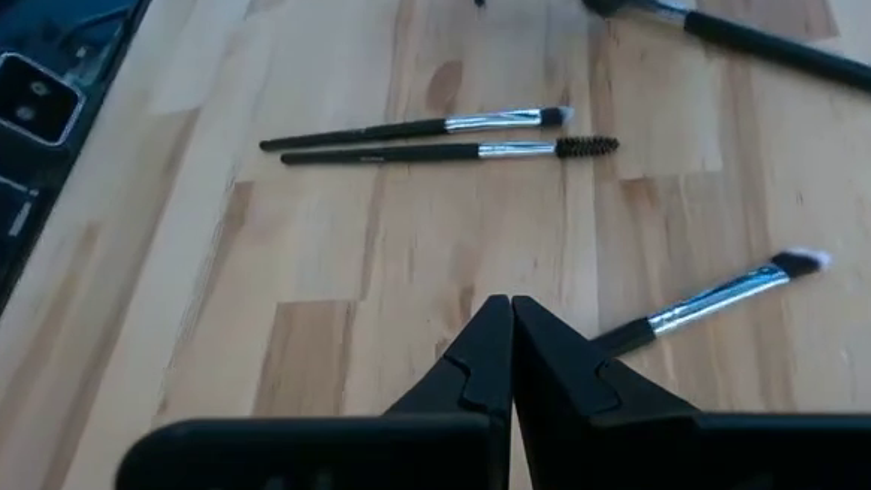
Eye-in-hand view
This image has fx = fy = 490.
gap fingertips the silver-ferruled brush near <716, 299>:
3.0 inches
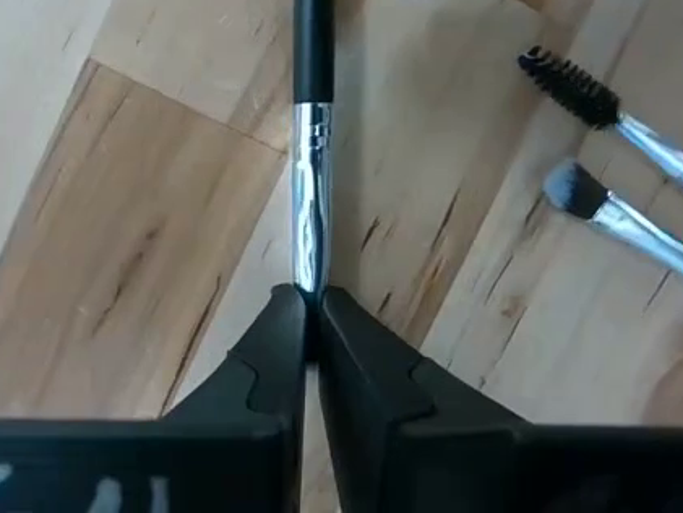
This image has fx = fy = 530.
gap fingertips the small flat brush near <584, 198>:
2.2 inches
